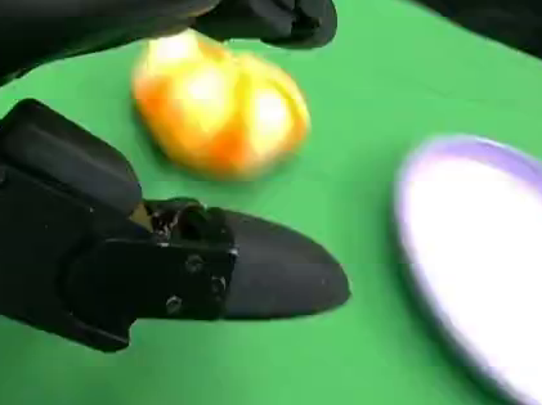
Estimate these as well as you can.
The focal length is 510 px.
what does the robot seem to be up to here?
it seems to be reaching with its gripper around the objects on the table, maybe to pick one up.
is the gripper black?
yes, it's black
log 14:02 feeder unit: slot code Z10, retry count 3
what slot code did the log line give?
the slot code in the log is Z10.
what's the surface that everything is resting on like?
the things are resting on a flat green surface.
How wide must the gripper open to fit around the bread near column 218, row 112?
That'd be about 10.5 cm.
